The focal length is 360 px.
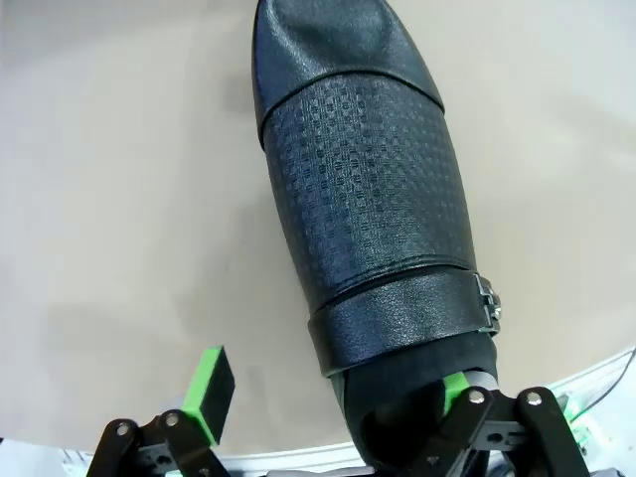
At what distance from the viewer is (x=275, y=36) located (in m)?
0.130

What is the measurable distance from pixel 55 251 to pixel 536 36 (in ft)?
1.036

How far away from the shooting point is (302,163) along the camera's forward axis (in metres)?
0.129

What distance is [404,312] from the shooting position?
0.113 m

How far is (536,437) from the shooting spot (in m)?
0.074

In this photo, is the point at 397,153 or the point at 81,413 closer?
the point at 397,153

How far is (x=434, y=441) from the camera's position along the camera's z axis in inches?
3.03

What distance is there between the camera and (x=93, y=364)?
201mm

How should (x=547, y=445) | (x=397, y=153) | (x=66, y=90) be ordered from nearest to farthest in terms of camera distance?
1. (x=547, y=445)
2. (x=397, y=153)
3. (x=66, y=90)

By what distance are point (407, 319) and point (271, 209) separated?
3.84 inches

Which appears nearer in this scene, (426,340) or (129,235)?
(426,340)

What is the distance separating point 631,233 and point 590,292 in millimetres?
64

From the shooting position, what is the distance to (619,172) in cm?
20.0

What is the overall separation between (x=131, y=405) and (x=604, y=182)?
373mm

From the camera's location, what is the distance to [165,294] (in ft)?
0.627

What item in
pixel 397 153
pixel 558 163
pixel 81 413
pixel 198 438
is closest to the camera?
pixel 198 438

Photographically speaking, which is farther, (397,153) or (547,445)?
(397,153)

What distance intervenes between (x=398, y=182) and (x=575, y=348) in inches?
9.97

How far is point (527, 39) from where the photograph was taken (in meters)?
0.165

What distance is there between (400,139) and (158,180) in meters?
0.121

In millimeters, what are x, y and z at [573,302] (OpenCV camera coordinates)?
(197, 45, 229)

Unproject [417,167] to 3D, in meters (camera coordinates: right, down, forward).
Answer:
(0.036, -0.028, 0.127)

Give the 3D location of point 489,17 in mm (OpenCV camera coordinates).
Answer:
(96, -128, 160)
